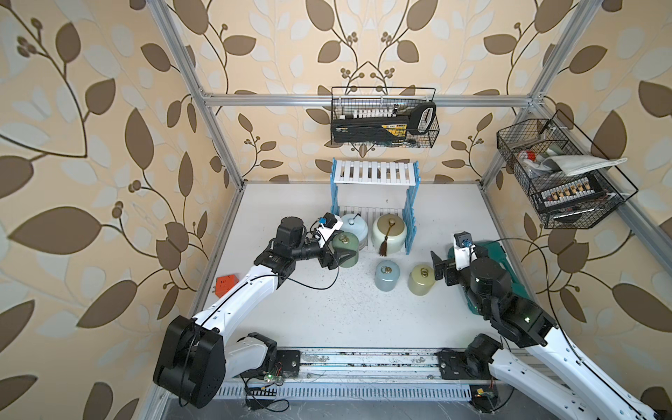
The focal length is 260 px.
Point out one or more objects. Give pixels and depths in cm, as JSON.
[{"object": "blue tea canister", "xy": [387, 272], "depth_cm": 84.5}, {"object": "cream jar with tassel", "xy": [389, 231], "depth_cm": 90.7}, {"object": "black yellow tool box", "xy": [362, 128], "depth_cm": 84.3}]
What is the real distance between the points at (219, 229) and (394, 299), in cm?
78.5
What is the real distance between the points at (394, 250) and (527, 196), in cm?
44.5
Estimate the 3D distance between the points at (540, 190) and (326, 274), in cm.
72.4
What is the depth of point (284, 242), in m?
0.628
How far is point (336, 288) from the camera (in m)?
0.907
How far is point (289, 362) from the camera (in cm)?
75.4
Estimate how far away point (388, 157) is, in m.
1.149
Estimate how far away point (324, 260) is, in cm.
69.3
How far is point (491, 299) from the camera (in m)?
0.522
